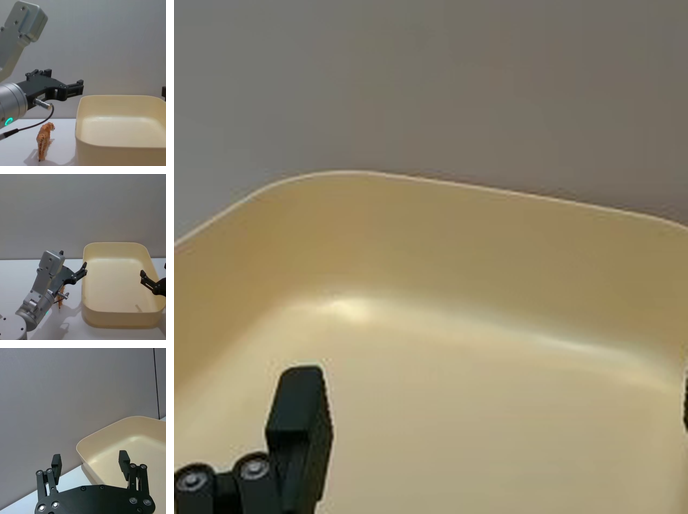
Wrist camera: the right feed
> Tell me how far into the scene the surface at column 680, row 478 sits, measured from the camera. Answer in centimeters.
About 37.4 cm from the camera.
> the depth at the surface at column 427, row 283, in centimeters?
That's 47.4 cm.
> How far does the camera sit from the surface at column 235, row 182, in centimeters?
It's 50.5 cm away.
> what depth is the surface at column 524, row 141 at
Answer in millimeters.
433 mm.
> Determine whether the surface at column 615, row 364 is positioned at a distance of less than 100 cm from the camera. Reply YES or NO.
YES
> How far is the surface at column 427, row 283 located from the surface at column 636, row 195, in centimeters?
About 12.5 cm apart.
